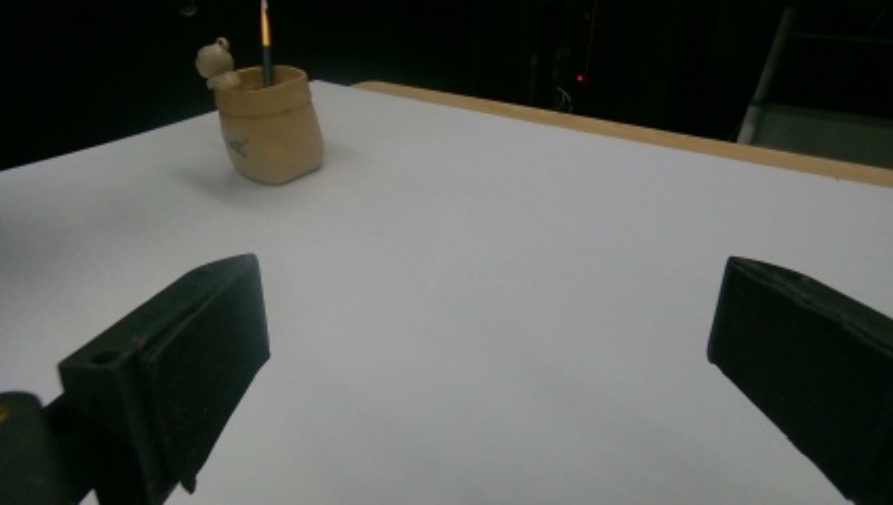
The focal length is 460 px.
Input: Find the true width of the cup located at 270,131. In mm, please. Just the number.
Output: 72
